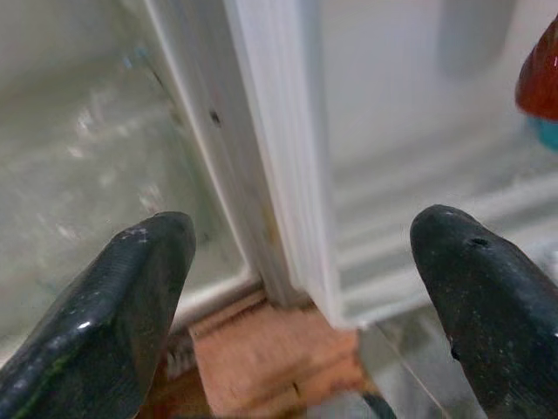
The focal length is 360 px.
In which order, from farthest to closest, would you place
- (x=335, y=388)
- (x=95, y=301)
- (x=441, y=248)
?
(x=335, y=388)
(x=441, y=248)
(x=95, y=301)

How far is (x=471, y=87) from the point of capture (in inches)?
12.28

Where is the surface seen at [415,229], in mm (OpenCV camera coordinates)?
(38, 6, 99)

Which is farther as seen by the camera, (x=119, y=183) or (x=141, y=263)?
(x=119, y=183)

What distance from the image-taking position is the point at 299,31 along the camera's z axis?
16.2cm

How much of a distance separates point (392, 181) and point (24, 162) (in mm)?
365

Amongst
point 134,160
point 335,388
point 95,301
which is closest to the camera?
point 95,301

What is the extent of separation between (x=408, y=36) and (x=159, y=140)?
0.27 metres

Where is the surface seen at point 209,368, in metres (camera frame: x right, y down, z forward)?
(-0.089, 0.198, 0.439)

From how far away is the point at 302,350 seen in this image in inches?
17.40

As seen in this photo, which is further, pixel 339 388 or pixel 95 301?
pixel 339 388

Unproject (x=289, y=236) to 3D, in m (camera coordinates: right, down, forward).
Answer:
(0.007, 0.027, 0.347)

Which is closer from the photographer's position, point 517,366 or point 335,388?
point 517,366

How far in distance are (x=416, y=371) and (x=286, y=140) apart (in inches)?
20.55

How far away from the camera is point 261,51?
0.21 m

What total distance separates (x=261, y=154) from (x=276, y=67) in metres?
0.09

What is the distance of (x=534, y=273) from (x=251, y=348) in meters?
0.43

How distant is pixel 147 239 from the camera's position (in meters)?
0.07

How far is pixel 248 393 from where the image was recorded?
1.404 feet

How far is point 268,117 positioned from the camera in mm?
247

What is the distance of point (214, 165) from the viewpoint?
0.33 meters

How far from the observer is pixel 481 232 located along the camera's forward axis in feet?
0.26

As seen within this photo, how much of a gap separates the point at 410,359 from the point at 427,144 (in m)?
0.42
